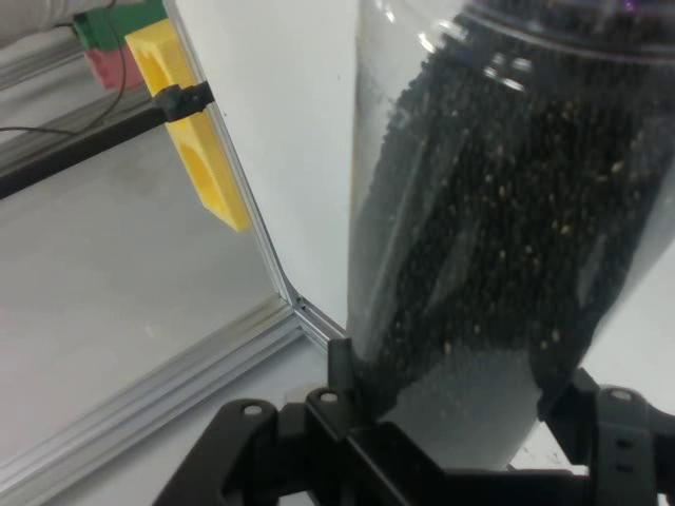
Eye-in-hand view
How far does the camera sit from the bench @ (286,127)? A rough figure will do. Approximately 55 centimeters.
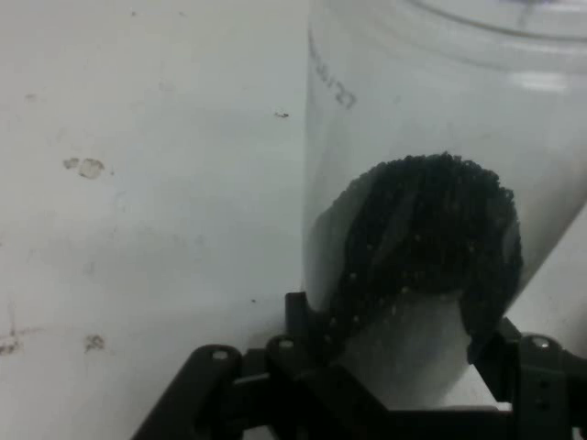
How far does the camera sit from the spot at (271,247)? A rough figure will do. Approximately 25 centimeters.
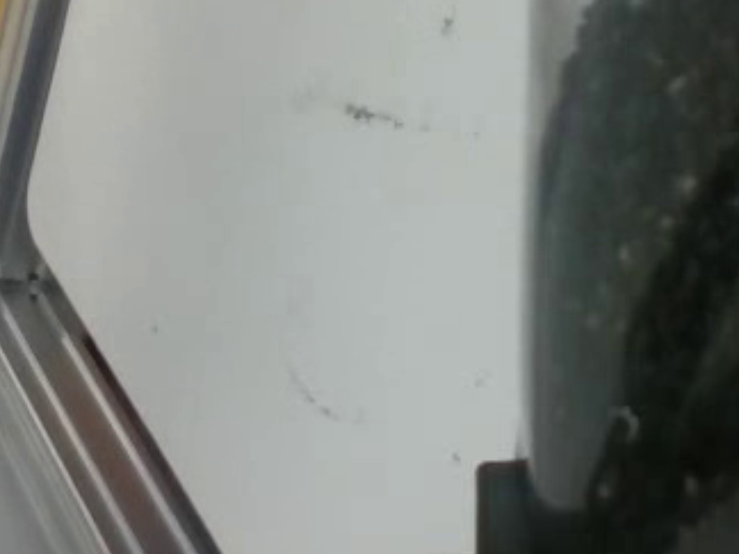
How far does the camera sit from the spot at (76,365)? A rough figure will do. Approximately 92 centimeters.
